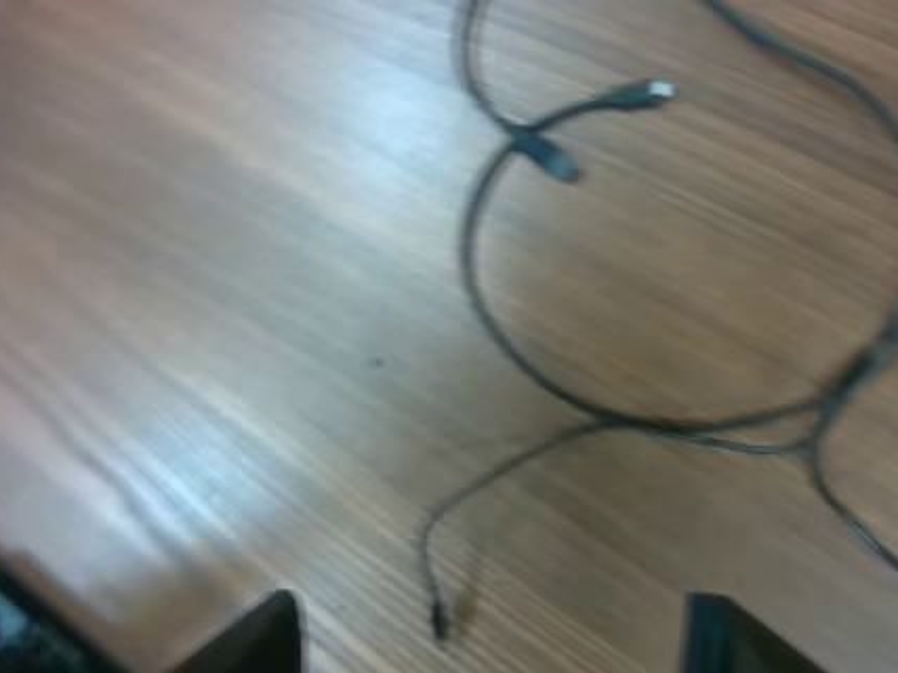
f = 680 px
How much lateral travel brings the tool tip in line with the small plug at pixel (640, 95)?
7.2 centimeters right
From the tips of the fingers, how far forward along the approach axis is the small plug at pixel (640, 95)?
about 33.0 centimeters
